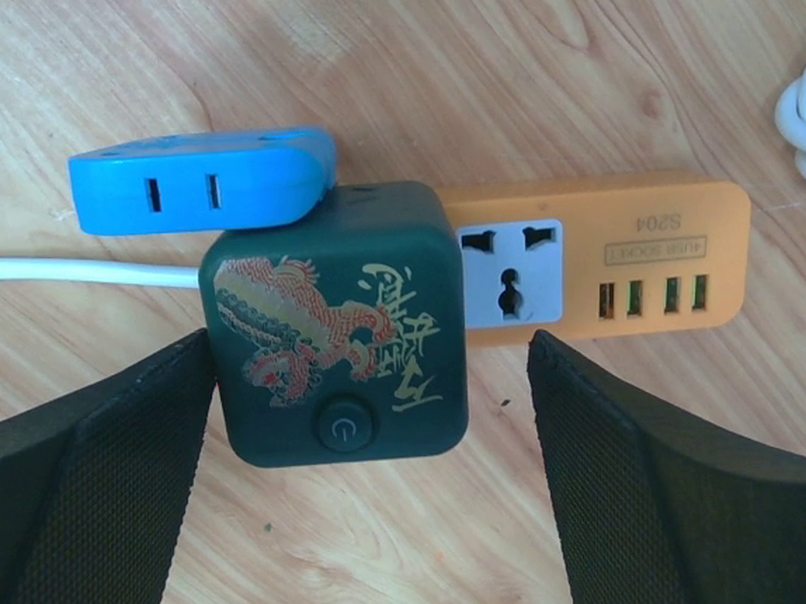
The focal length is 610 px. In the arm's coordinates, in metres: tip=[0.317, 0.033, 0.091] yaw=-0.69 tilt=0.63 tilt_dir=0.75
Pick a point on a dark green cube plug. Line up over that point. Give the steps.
Dark green cube plug: pixel (332, 291)
Where the gripper would land: (370, 343)
Error right in the picture ~ -0.009 m
Error up in the picture ~ 0.019 m
Picture right, in the arm's axes = (cos(yaw), sin(yaw)) = (cos(-0.69), sin(-0.69)) = (0.771, -0.637)
Picture up, in the arm's axes = (-sin(yaw), cos(yaw)) = (0.637, 0.771)
Move = error right * picture right + error up * picture up = -0.009 * (0.771, -0.637) + 0.019 * (0.637, 0.771) = (0.005, 0.020) m
Target = tip + move = (0.317, 0.033) + (0.005, 0.020) = (0.322, 0.053) m
Length of the move = sqrt(0.005**2 + 0.020**2) = 0.021 m
Lined up before the move (within 0.02 m)? 0.021 >= 0.02, so no
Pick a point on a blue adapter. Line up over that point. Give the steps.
Blue adapter: pixel (236, 179)
Where the gripper would land: (370, 343)
Error right in the picture ~ -0.028 m
Error up in the picture ~ 0.042 m
Picture right, in the arm's axes = (cos(yaw), sin(yaw)) = (cos(-0.69), sin(-0.69)) = (0.771, -0.637)
Picture up, in the arm's axes = (-sin(yaw), cos(yaw)) = (0.637, 0.771)
Move = error right * picture right + error up * picture up = -0.028 * (0.771, -0.637) + 0.042 * (0.637, 0.771) = (0.005, 0.050) m
Target = tip + move = (0.317, 0.033) + (0.005, 0.050) = (0.322, 0.083) m
Length of the move = sqrt(0.005**2 + 0.050**2) = 0.050 m
Lined up before the move (within 0.02 m)? 0.050 >= 0.02, so no
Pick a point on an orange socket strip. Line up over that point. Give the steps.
Orange socket strip: pixel (638, 235)
Where the gripper would land: (370, 343)
Error right in the picture ~ 0.088 m
Error up in the picture ~ 0.017 m
Picture right, in the arm's axes = (cos(yaw), sin(yaw)) = (cos(-0.69), sin(-0.69)) = (0.771, -0.637)
Picture up, in the arm's axes = (-sin(yaw), cos(yaw)) = (0.637, 0.771)
Move = error right * picture right + error up * picture up = 0.088 * (0.771, -0.637) + 0.017 * (0.637, 0.771) = (0.079, -0.043) m
Target = tip + move = (0.317, 0.033) + (0.079, -0.043) = (0.396, -0.010) m
Length of the move = sqrt(0.079**2 + (-0.043)**2) = 0.090 m
Lined up before the move (within 0.02 m)? 0.090 >= 0.02, so no
